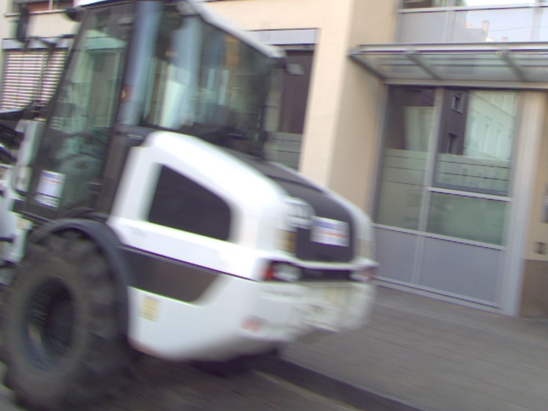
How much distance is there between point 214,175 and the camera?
3.27m

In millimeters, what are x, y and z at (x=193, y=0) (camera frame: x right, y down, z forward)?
(-505, -1262, 3744)

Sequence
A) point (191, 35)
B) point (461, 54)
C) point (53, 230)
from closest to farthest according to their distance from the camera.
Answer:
point (53, 230), point (191, 35), point (461, 54)

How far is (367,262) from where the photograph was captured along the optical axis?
384 cm

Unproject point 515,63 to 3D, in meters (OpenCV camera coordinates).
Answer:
(3.01, -1.72, 6.75)

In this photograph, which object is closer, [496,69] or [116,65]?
[116,65]

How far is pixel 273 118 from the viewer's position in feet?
14.5

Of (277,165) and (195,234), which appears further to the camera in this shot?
(277,165)

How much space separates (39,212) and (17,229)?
85 centimetres

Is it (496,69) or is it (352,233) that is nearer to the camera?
(352,233)

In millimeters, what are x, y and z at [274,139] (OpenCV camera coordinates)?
(15, -434, 3939)

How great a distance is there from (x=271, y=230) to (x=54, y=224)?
5.49ft

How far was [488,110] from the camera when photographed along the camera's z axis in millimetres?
7507

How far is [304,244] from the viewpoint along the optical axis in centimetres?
327

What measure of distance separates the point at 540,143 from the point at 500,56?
1468 mm

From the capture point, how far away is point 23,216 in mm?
4911

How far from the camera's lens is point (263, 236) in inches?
120

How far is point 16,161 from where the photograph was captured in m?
4.90

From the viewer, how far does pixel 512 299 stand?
23.5ft

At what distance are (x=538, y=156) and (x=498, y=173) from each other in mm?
575

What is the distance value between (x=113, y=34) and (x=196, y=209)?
136cm

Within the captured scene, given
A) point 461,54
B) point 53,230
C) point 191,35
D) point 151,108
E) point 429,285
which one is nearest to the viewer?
point 151,108

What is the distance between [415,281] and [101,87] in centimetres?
554
